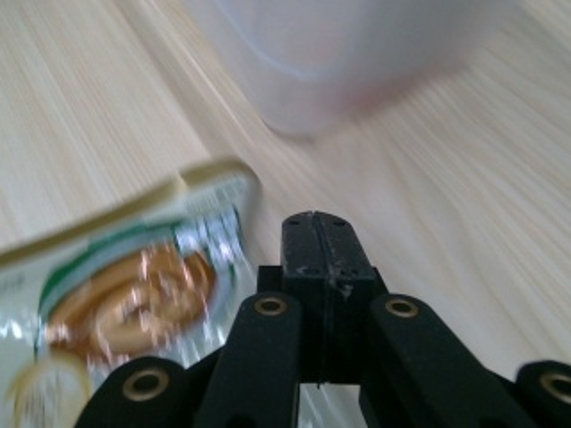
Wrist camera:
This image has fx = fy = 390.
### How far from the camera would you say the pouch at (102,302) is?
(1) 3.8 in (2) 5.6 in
2

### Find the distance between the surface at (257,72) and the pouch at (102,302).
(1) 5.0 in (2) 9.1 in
1

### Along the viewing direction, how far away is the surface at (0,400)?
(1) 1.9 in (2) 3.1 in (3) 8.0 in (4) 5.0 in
4

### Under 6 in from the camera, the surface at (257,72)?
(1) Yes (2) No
2

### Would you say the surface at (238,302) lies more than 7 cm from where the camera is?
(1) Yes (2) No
1

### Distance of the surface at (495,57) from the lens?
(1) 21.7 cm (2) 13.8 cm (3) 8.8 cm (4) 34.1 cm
1

